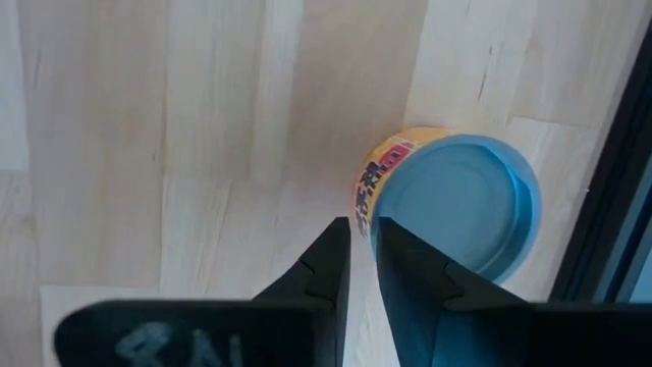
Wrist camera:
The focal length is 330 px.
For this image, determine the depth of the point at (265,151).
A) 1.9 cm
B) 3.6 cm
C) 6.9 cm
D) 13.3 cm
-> D
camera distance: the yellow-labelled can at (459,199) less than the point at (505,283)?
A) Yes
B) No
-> A
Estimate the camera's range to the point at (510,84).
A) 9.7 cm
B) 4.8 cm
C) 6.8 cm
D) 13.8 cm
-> D
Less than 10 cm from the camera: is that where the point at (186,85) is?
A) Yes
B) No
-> B
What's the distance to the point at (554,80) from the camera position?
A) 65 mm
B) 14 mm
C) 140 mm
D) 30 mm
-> C
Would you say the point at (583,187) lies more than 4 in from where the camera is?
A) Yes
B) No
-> A
